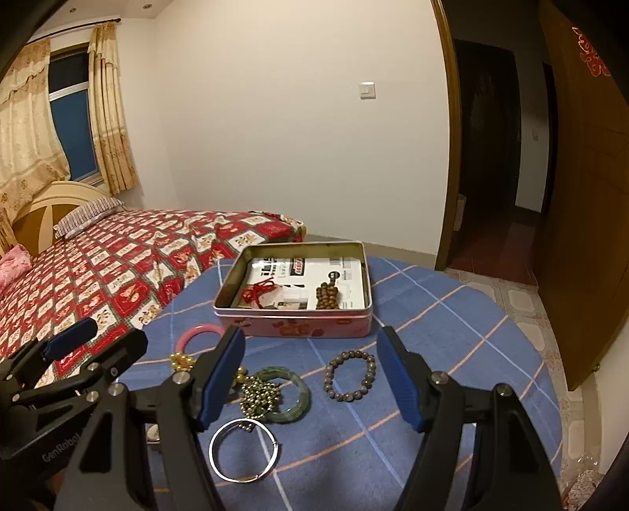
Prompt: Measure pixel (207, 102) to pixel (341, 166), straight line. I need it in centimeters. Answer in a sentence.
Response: The actual distance between pixel (207, 102) and pixel (341, 166) is close to 120.6 centimetres.

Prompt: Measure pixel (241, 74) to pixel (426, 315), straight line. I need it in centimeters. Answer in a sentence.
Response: The actual distance between pixel (241, 74) and pixel (426, 315) is close to 177.6 centimetres.

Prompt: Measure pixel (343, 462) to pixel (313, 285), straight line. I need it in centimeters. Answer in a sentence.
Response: The actual distance between pixel (343, 462) and pixel (313, 285) is close to 25.6 centimetres.

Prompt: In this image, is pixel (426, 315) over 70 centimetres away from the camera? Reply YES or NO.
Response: NO

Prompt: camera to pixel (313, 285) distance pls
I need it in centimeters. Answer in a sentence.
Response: In this image, the depth of pixel (313, 285) is roughly 36.8 centimetres.

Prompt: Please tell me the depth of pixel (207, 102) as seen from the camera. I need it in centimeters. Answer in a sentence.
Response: The camera sees pixel (207, 102) at a depth of 143.7 centimetres.

